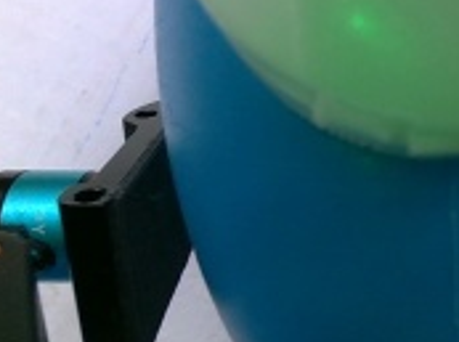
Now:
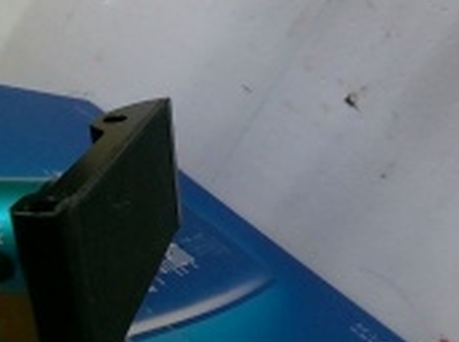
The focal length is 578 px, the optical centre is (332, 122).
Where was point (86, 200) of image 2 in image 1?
on the gripper
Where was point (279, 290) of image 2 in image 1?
out of view
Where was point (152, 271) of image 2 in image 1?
on the gripper
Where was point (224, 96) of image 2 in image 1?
out of view
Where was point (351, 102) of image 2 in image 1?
out of view
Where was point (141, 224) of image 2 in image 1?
on the gripper
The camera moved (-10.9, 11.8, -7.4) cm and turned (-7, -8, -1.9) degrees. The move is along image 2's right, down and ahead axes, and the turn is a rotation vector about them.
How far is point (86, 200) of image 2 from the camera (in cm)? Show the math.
Same point in image 1: it moves with the camera, so can't triangulate
Depth: about 7.2 cm
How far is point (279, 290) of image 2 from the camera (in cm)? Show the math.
Same point in image 1: out of view, so can't triangulate
Depth: about 25.3 cm
